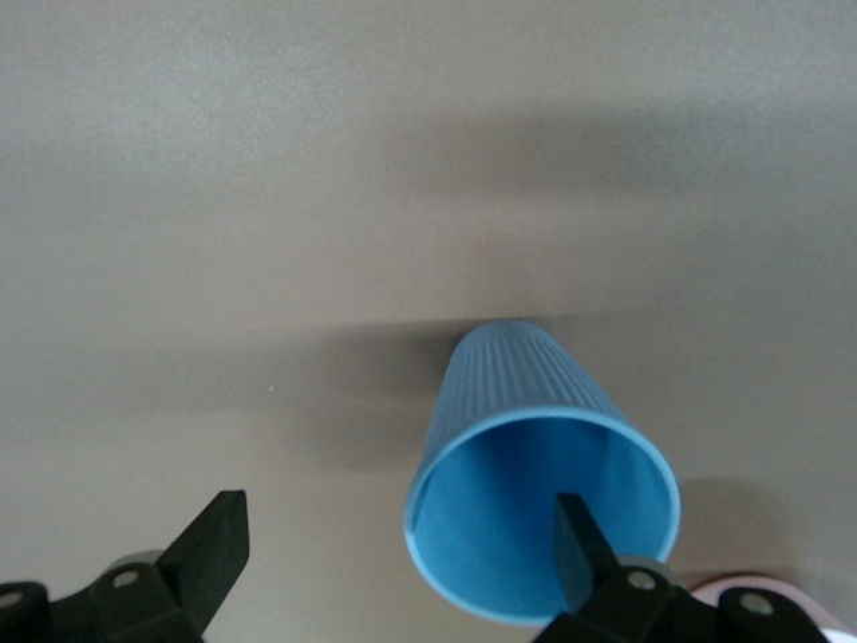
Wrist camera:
Tell me the distance from the viewpoint to the cup.
Close to 0.193 m.

Is the cup positioned to the left or right of the gripper in this frame?
I'd say right.

